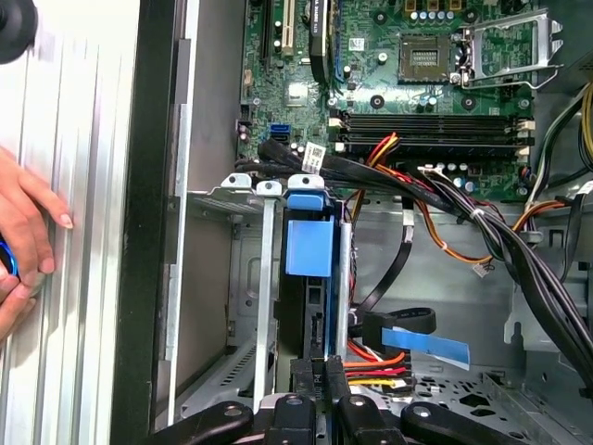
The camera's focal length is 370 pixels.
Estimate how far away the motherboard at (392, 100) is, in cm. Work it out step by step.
True size ≈ 24.2 cm
Opposite edges: (241, 99), (531, 101)
Size in pixels = √((531 - 241)² + (101 - 99)²) = 290 px
Distance from the camera = focal length · true size / size in pixels = 370 · 24.2 / 290 = 30.9 cm
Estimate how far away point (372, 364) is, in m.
0.174
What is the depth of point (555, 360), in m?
0.257
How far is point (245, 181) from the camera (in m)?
0.178
